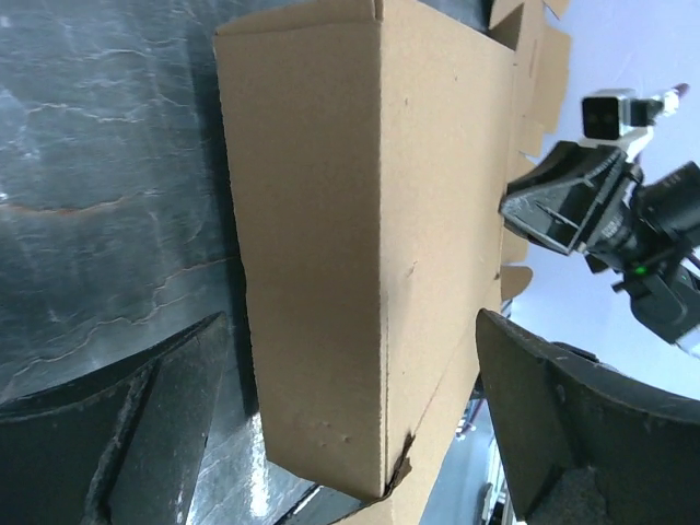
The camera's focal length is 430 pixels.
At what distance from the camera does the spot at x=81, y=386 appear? 83 mm.
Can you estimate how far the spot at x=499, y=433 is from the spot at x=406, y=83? 108 mm.
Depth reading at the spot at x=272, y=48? 123 mm.
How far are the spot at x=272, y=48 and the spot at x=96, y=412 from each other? 103 mm.
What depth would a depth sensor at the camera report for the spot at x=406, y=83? 131 mm.
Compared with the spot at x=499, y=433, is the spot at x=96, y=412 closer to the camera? Yes.
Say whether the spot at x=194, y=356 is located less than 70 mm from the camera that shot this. No.
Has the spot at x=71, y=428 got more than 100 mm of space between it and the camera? No.
